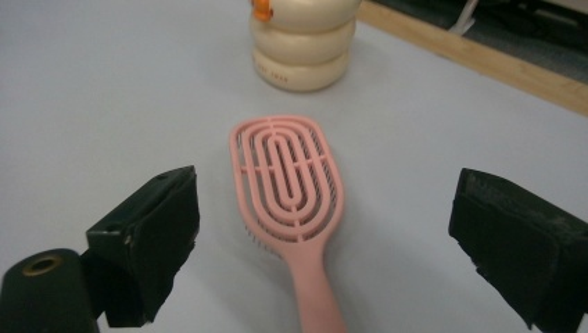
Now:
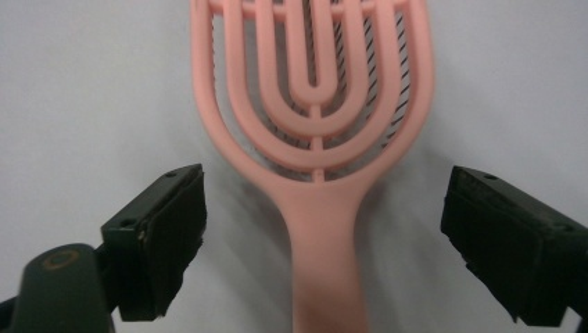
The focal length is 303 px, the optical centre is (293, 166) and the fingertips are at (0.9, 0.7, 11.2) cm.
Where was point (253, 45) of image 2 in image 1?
[261, 184]
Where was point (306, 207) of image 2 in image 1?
[297, 255]
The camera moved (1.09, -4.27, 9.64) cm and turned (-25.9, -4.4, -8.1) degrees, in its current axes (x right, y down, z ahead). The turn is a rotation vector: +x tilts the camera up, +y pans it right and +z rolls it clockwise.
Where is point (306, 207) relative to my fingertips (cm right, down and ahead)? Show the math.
Match in image 1: (297, 255)
Lens distortion: small
With the camera's turn undone = (297, 255) rotated by (25.9, 4.4, 8.1) degrees = (318, 117)
Shift in y = 117 − 207 = -90 px
Pixels from centre = 117 − 166 = -49 px
Depth = (focal length × move down − pixels from centre × move ahead) ÷ shift = (303 × (-4.27) − (-49) × 9.64) ÷ (-90) = (-1293.81 − (-472.36)) ÷ (-90) = -821.45 ÷ (-90) = 9.1 cm
Right of the camera = (x − centre x) × depth ÷ focal length = (306 − 293) × 9.1 ÷ 303 = 0.4 cm
Down from the camera = (y − centre y) × depth ÷ focal length = (207 − 166) × 9.1 ÷ 303 = 1.2 cm
Offset = (right, down, depth) − fingertips = (0.4, 1.2, 9.1) − (0.9, 0.7, 11.2) = (-0.5, 0.5, -2.1) cm
Between the fingers? yes
